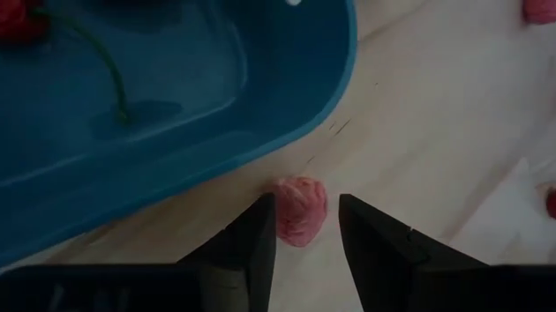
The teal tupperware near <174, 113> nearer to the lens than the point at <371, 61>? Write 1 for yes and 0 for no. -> 1
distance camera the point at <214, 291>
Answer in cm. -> Approx. 4.0 centimetres.
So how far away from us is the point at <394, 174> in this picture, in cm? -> Approx. 16.2 centimetres.
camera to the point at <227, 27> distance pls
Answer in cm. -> Approx. 11.5 centimetres.
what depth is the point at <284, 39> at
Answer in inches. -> Approx. 3.8 inches.
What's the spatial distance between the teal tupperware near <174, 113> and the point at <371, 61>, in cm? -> Approx. 10.4 centimetres.
